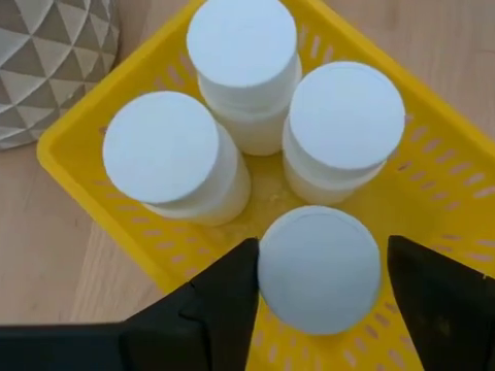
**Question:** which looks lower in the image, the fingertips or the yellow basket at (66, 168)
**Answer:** The fingertips are lower in the image.

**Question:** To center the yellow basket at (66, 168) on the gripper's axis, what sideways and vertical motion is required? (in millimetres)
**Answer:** Go 86 millimetres to the left and 24 millimetres up.

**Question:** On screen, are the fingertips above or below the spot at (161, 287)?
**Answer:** The fingertips appear above the spot at (161, 287) in the image.

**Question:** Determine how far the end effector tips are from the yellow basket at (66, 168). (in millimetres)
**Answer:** My estimate: 90 millimetres.

